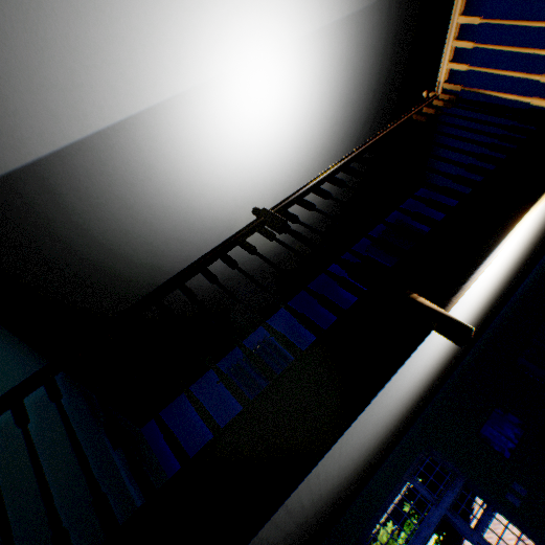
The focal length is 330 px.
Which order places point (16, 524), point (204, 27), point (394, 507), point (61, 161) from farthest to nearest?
point (394, 507), point (204, 27), point (61, 161), point (16, 524)

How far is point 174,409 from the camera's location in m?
6.74

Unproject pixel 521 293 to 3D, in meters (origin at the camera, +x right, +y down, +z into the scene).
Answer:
(5.39, 0.43, 7.52)

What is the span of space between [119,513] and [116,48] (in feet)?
14.7

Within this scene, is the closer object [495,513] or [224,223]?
[224,223]

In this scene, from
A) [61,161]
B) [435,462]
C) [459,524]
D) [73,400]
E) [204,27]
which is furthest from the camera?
[435,462]

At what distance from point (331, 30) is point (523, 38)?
4.49m

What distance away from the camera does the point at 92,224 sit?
3831 millimetres

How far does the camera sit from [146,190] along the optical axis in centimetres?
409

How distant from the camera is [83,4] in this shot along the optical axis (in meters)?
2.79

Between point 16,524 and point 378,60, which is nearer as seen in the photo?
point 16,524

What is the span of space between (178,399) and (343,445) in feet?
18.8

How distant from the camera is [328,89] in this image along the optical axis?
5403 millimetres

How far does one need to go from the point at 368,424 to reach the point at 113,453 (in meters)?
3.56

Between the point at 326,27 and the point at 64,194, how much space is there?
13.8 feet

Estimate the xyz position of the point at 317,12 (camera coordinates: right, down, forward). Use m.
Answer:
(0.60, -3.56, 4.50)

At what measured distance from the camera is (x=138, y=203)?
13.4 ft

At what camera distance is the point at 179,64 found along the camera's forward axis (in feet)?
11.8

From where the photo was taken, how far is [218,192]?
193 inches

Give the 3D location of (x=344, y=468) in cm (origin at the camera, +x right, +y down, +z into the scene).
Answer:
(51, 140, 248)

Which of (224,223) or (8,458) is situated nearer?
(8,458)

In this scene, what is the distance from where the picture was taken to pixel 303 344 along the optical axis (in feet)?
24.1

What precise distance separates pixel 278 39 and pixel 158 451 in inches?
277
